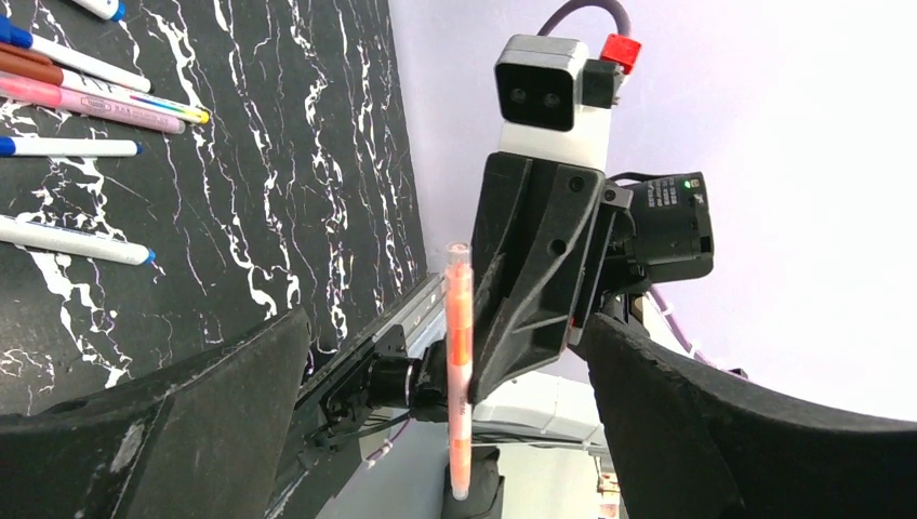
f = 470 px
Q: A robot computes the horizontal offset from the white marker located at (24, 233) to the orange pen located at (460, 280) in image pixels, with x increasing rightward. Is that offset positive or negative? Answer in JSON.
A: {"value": "positive"}
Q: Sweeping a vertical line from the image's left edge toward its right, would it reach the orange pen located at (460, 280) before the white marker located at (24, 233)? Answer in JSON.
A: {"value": "no"}
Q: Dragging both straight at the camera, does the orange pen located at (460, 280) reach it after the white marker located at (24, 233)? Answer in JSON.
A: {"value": "no"}
